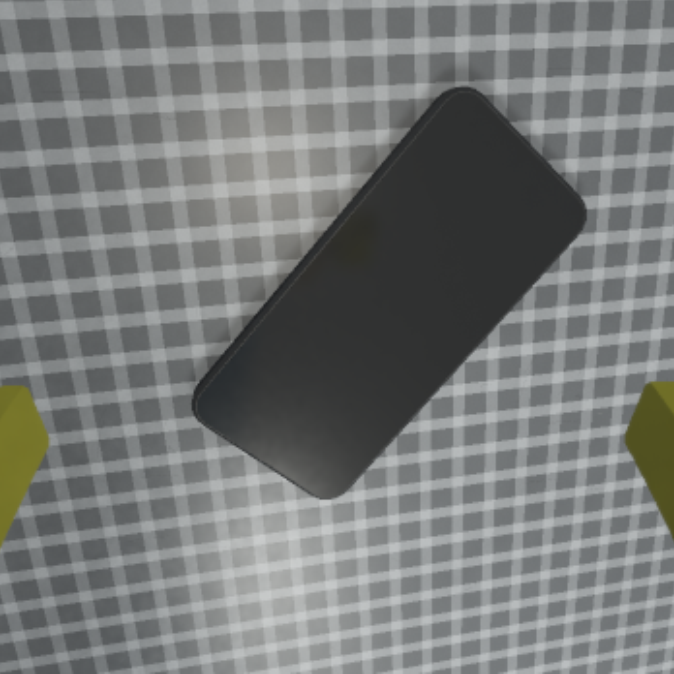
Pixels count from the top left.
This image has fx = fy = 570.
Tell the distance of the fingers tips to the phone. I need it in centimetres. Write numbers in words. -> eleven centimetres
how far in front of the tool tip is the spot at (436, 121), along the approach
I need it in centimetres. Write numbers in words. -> twelve centimetres
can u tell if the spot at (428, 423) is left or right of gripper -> right
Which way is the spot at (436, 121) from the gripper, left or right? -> right
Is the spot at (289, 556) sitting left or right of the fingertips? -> left
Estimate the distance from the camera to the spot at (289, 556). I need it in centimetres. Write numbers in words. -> twenty-four centimetres
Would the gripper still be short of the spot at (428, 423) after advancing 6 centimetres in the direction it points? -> yes
